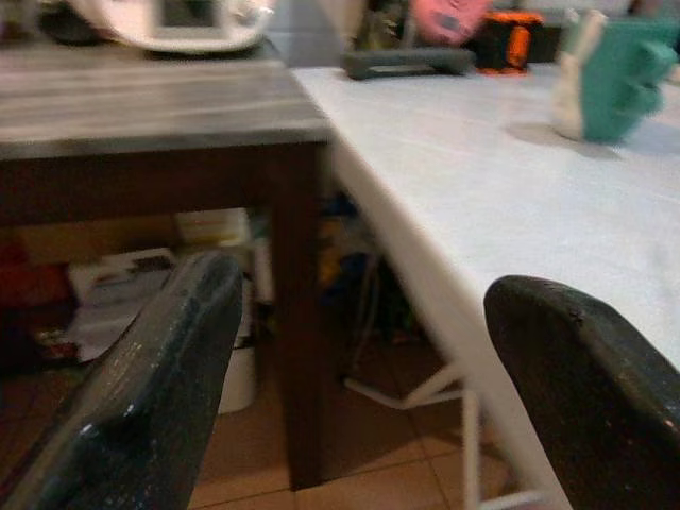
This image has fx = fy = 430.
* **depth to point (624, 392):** 6 centimetres
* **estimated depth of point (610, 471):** 6 centimetres
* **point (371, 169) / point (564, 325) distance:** 25 centimetres
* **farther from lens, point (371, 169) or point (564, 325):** point (371, 169)
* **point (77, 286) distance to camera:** 93 centimetres
